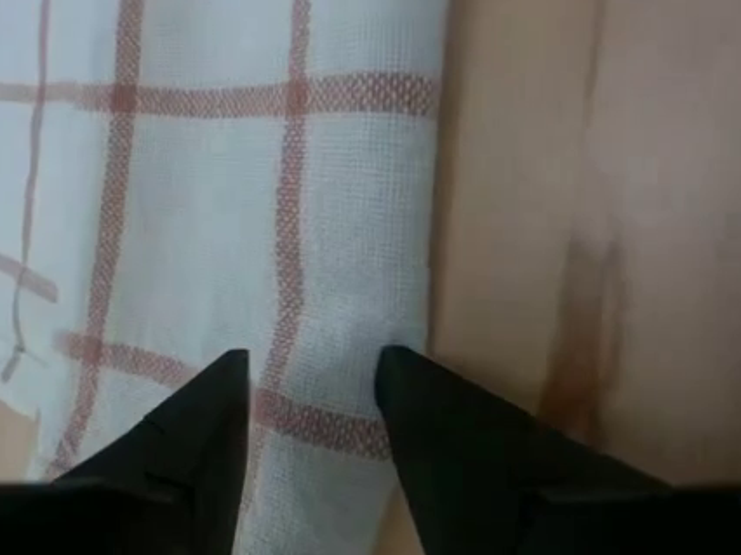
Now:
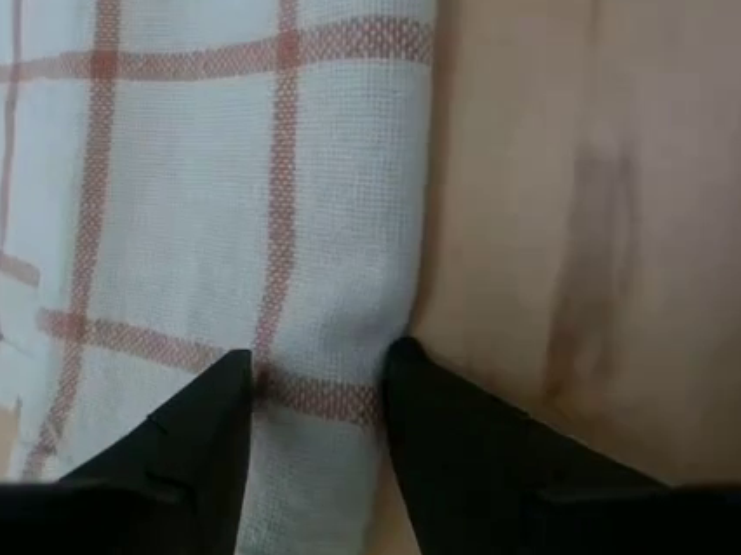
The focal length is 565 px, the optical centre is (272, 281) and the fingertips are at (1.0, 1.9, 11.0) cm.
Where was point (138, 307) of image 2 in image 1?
[153, 333]
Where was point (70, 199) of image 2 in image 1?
[89, 225]
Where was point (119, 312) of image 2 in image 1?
[134, 337]
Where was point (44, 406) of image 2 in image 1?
[61, 423]
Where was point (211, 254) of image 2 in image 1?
[223, 288]
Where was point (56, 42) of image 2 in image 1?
[79, 71]
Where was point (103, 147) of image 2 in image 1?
[121, 177]
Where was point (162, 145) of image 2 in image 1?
[178, 179]
